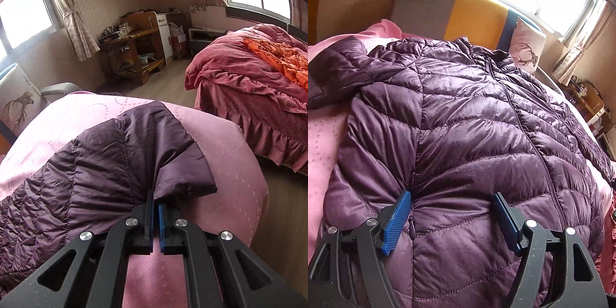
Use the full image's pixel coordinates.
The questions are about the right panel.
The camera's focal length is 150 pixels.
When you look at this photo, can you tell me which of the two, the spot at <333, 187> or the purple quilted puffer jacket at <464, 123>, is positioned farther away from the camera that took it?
The purple quilted puffer jacket at <464, 123>
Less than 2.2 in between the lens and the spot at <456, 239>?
Nope
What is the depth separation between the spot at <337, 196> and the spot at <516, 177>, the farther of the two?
Around 2 in
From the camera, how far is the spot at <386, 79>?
Around 6 in
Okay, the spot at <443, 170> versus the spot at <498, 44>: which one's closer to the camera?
The spot at <443, 170>
